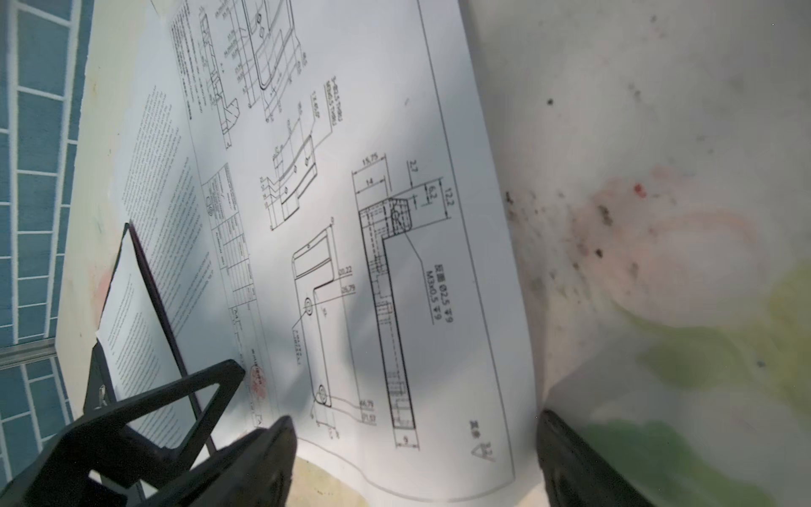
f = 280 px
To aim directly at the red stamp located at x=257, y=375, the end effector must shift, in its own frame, down.
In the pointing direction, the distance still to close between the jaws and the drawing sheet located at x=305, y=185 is 8 centimeters.
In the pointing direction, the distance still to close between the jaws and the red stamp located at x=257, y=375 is 7 centimeters.
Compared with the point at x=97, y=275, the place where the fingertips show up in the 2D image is lower.
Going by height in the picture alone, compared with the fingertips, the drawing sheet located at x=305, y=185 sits higher.
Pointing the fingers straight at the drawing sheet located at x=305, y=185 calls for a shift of 5 centimeters to the left and 6 centimeters up.
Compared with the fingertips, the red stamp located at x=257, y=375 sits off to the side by 10 centimeters to the left.
